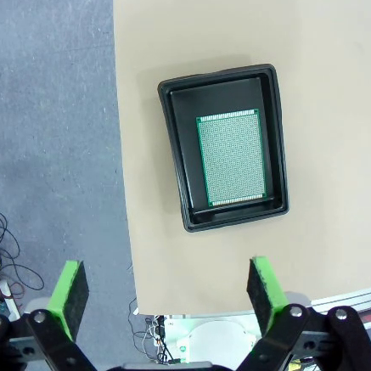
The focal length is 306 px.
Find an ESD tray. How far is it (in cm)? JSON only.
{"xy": [176, 154], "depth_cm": 35.2}
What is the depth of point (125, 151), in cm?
38.9
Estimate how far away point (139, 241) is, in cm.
42.4
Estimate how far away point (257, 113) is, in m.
0.368
